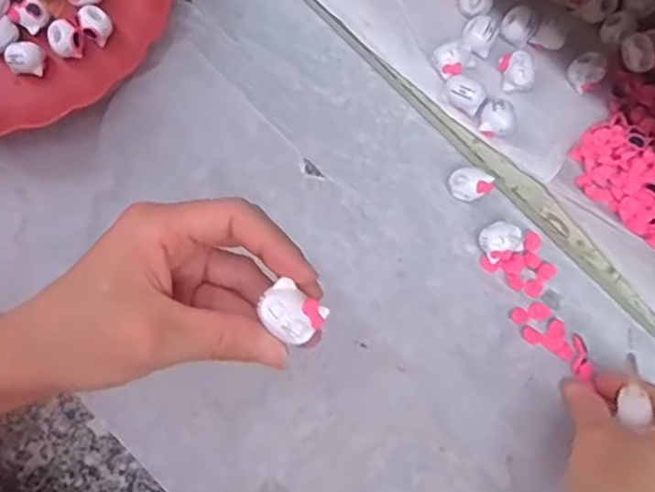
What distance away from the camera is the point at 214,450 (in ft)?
1.27

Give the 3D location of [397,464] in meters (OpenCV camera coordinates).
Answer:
(0.039, 0.129, 0.401)

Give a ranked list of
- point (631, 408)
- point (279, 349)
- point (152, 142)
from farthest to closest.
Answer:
point (152, 142)
point (631, 408)
point (279, 349)

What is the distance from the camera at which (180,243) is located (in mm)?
251

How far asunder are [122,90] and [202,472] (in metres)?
0.25

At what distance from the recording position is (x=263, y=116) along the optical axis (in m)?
0.42

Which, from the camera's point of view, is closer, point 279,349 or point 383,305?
point 279,349

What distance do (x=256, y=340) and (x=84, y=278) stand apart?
0.07 meters

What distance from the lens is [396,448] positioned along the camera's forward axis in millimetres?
401

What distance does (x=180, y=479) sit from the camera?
383 mm

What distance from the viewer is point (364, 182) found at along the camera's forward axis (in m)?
0.43

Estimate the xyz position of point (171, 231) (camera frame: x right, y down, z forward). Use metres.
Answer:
(-0.063, -0.006, 0.247)

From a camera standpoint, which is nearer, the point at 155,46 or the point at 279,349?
the point at 279,349

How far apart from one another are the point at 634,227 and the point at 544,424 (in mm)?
135

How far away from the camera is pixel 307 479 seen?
0.39m

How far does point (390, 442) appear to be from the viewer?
401 millimetres

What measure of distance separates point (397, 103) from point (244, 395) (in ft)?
0.73

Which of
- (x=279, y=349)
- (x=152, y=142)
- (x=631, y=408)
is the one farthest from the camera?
(x=152, y=142)

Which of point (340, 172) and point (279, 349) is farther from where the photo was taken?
point (340, 172)

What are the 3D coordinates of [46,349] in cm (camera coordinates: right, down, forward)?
(-10.9, 4.0, 23.5)

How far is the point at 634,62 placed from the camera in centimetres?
42.6

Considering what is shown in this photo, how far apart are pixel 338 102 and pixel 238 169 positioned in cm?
8.6

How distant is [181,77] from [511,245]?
0.24 metres
